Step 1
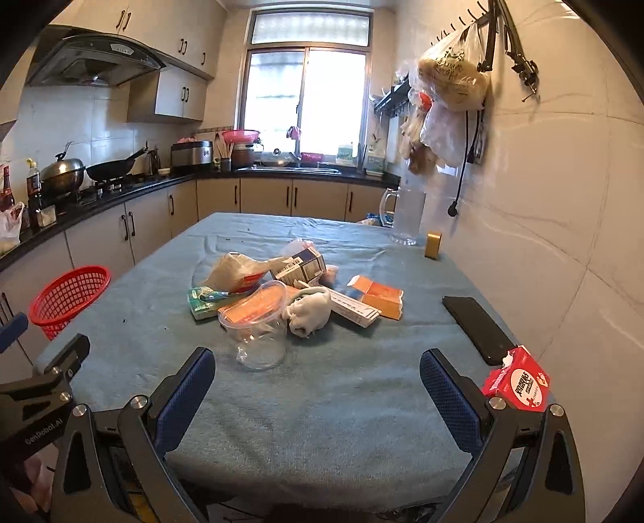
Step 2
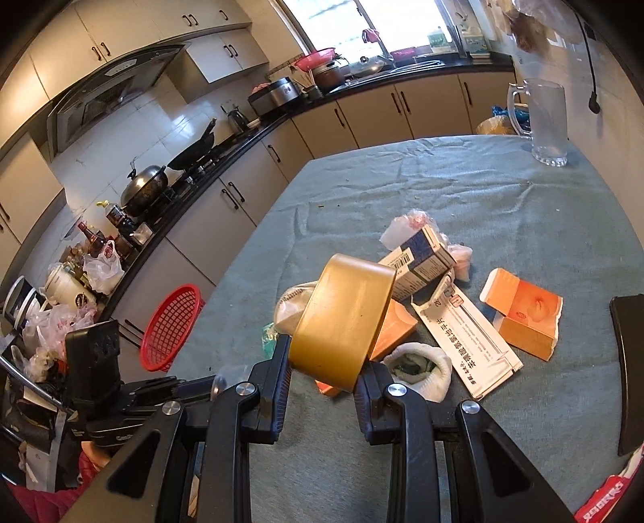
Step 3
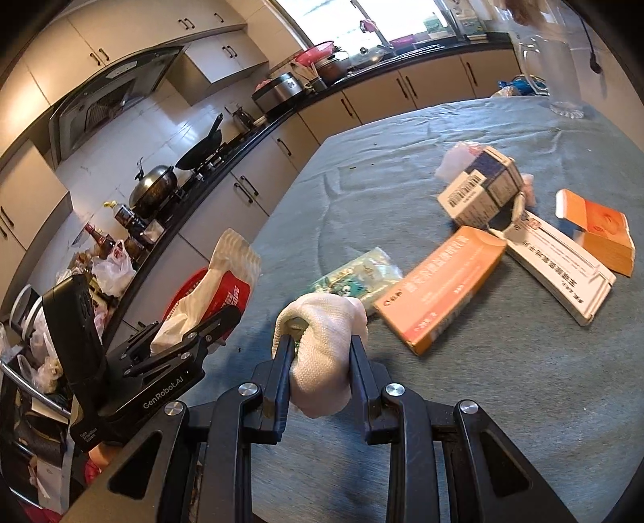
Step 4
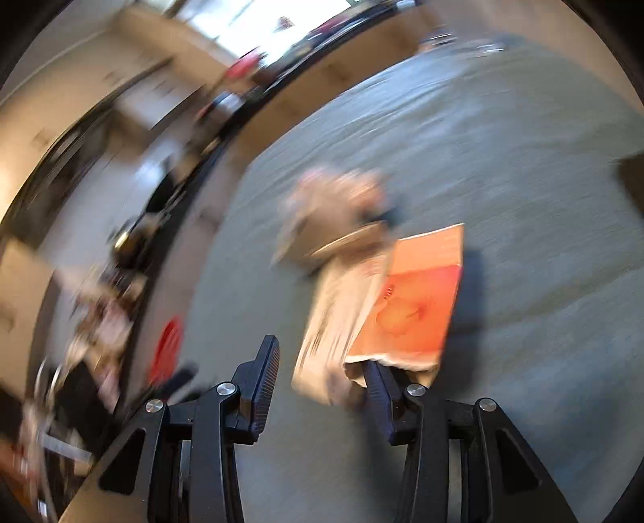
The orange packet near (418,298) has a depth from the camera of 0.110 m.
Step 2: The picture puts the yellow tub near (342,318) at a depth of 0.098 m.
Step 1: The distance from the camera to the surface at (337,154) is 1.971 m.
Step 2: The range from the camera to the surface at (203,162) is 1.196 m.
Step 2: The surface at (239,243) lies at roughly 1.176 m from the camera.
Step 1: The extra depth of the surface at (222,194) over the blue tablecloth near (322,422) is 1.416 m.
